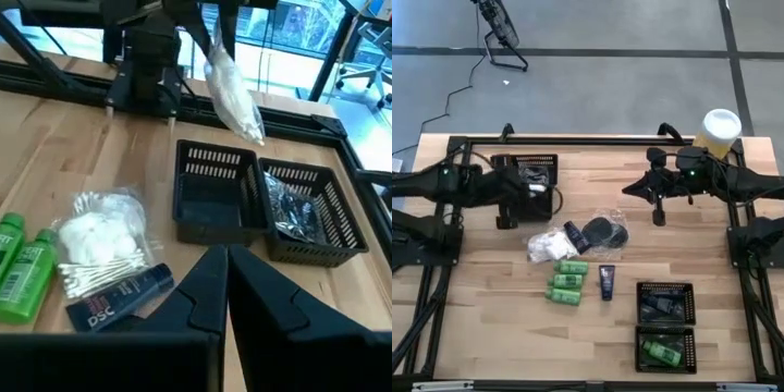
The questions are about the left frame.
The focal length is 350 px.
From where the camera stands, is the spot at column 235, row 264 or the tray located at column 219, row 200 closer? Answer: The spot at column 235, row 264.
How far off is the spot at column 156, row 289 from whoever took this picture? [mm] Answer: Around 347 millimeters.
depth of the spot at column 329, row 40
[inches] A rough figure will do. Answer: Around 130 inches.
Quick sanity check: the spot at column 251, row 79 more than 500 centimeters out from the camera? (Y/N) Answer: N.
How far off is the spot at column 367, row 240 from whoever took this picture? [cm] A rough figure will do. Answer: Around 49 centimeters.
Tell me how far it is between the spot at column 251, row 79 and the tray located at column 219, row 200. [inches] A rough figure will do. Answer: Around 105 inches.
